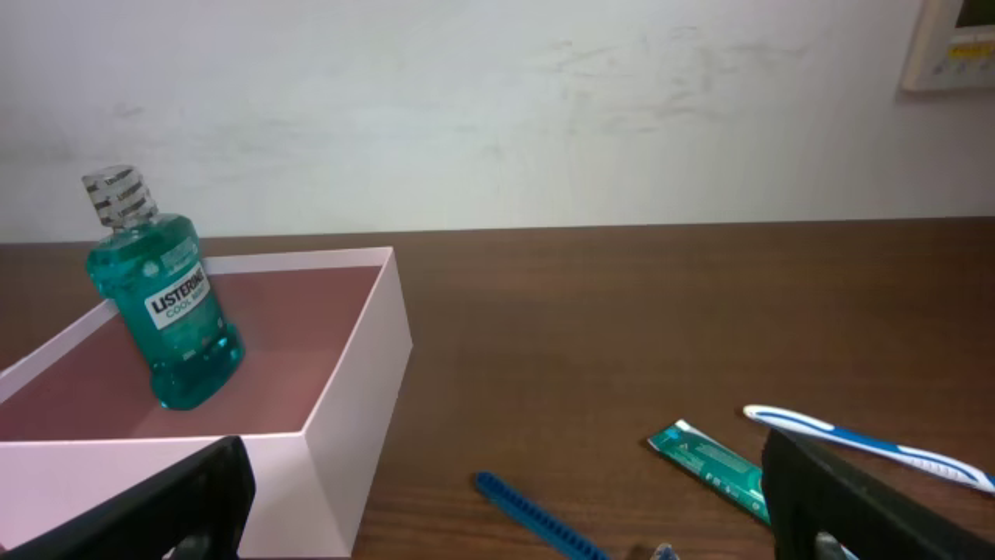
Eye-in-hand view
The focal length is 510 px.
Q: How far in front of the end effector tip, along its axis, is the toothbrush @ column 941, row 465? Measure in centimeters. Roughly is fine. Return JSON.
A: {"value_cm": 14}
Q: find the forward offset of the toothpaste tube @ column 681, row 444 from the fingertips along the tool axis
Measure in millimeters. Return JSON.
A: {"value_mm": 161}
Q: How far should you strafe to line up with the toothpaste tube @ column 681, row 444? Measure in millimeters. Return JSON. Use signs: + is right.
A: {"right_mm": 112}
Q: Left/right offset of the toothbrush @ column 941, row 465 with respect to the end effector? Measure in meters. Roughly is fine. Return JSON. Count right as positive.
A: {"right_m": 0.25}
